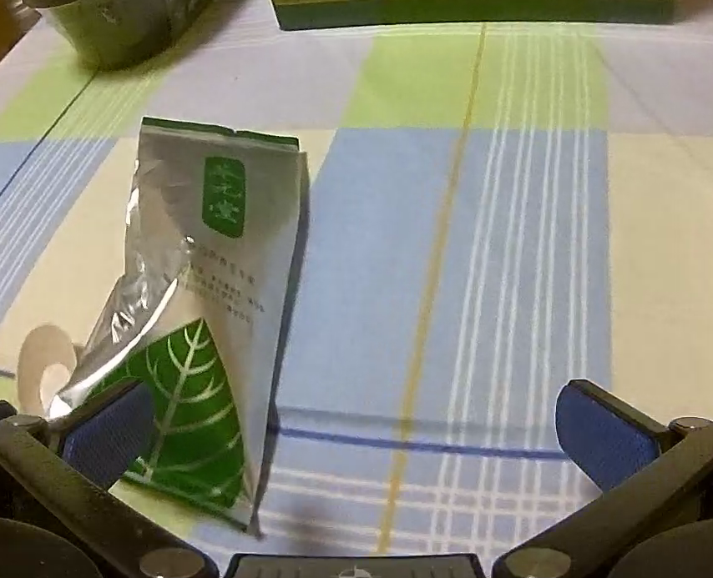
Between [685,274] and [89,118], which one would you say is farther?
[89,118]

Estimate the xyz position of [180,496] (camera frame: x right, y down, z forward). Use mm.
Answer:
(-63, 76, 213)

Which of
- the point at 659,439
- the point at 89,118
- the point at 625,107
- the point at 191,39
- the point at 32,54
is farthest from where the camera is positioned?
the point at 32,54

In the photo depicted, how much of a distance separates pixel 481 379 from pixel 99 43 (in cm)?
35.3

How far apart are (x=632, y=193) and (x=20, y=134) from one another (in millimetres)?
402

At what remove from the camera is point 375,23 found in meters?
0.394

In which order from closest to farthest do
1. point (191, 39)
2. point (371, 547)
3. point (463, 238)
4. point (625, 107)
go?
point (371, 547), point (463, 238), point (625, 107), point (191, 39)

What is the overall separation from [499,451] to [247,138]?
7.58 inches

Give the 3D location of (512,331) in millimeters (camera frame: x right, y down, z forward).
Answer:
(61, 17, 242)

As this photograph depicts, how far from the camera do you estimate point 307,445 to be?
9.01 inches

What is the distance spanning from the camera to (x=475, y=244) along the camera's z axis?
0.270 meters

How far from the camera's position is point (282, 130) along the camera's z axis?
344 millimetres

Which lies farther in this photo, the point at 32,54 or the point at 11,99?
the point at 32,54

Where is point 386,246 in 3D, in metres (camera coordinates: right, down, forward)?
(0.013, -0.019, 0.280)

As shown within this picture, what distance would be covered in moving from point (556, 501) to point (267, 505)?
0.334 ft

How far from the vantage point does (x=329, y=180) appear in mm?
311

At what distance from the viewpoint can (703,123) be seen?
0.952 ft

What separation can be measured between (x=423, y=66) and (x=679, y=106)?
0.153m

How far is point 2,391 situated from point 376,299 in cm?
18.5

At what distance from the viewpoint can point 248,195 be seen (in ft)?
0.880

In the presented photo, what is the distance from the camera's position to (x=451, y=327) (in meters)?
0.248

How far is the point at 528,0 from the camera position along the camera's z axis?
0.358 m

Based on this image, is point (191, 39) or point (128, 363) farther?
point (191, 39)
